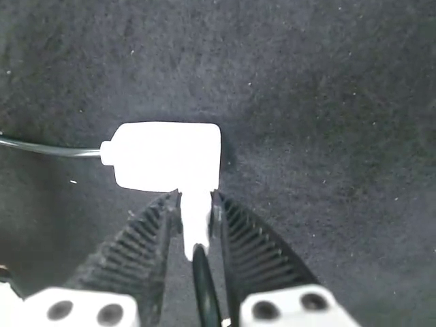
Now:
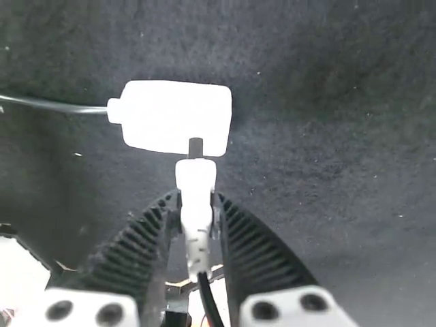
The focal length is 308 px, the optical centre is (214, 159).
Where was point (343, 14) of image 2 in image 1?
[326, 15]
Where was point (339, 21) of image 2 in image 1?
[324, 22]
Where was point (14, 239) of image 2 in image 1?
[8, 284]
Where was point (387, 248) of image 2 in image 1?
[426, 293]
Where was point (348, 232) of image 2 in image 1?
[376, 273]
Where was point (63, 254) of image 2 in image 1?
hidden
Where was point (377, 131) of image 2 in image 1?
[387, 142]
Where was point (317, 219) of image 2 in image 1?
[336, 256]
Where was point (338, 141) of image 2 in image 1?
[344, 156]
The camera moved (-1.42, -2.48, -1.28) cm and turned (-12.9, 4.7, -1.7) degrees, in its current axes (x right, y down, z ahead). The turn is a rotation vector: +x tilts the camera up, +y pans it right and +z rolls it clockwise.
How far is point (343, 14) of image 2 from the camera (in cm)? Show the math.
Match in image 1: (326, 15)
Lens distortion: small
Without the rotation = (326, 15) rotated by (12.9, -4.7, 1.7) degrees = (318, -71)
Shift in y = -71 - 14 = -85 px
Pixels from centre = -71 - 159 = -230 px
Depth = (focal length * move down - pixels from centre * move ahead) / shift = (308 * (-2.48) - (-230) * (-1.28)) / (-85) = (-763.84 - 294.4) / (-85) = -1058.24 / (-85) = 12.4 cm
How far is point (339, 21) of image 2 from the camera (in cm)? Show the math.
Match in image 1: (324, 22)
Lens distortion: small
Without the rotation = (324, 22) rotated by (12.9, -4.7, 1.7) degrees = (315, -63)
Shift in y = -63 - 21 = -84 px
Pixels from centre = -63 - 159 = -222 px
Depth = (focal length * move down - pixels from centre * move ahead) / shift = (308 * (-2.48) - (-222) * (-1.28)) / (-84) = (-763.84 - 284.16) / (-84) = -1048 / (-84) = 12.5 cm
